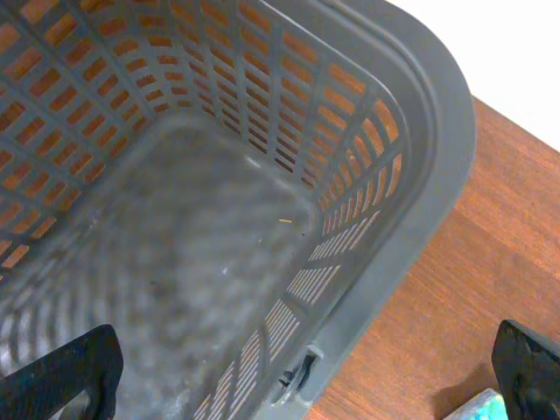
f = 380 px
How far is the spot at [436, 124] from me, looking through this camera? Looks like 15.2 centimetres.
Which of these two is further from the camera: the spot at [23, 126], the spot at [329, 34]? Looks like the spot at [23, 126].
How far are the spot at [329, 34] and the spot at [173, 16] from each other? 16.1 centimetres
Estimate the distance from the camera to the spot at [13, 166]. 32.2 centimetres, roughly.
